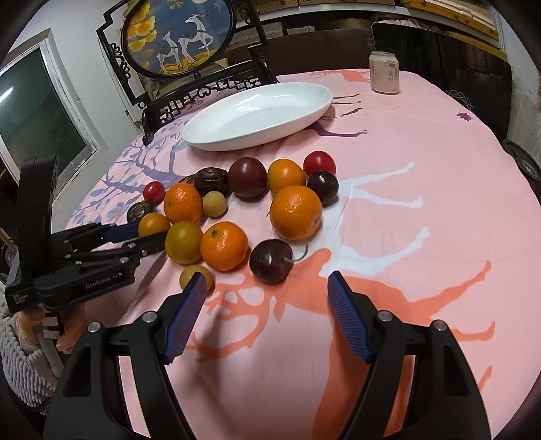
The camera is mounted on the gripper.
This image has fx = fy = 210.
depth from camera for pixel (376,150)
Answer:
around 0.206 m
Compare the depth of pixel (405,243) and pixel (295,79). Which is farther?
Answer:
pixel (295,79)
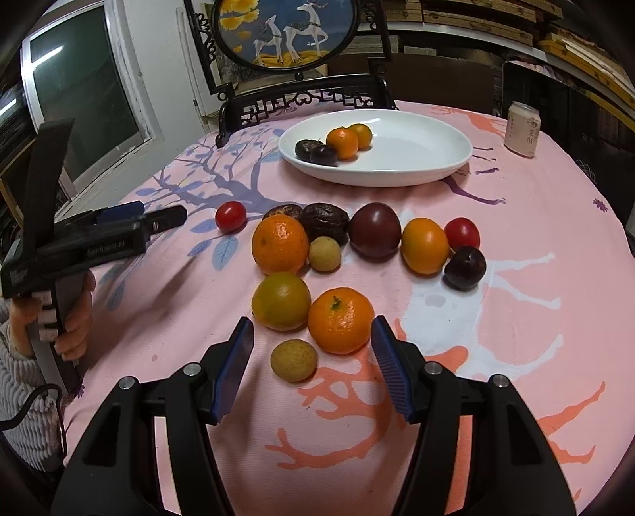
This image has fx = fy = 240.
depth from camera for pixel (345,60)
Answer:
around 0.906 m
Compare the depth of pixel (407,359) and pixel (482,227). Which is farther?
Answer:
pixel (482,227)
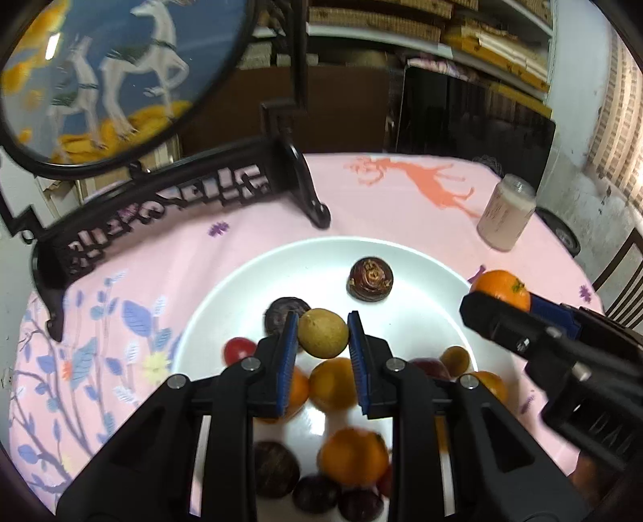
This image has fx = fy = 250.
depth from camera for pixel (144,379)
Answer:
around 0.148 m
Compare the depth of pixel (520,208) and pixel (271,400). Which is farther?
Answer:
pixel (520,208)
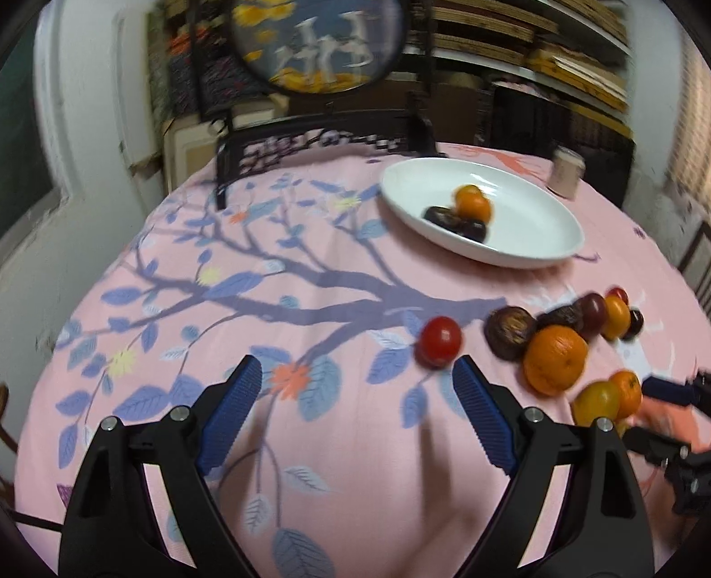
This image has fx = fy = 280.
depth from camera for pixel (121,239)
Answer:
around 0.898 m
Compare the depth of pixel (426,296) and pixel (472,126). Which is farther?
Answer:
pixel (472,126)
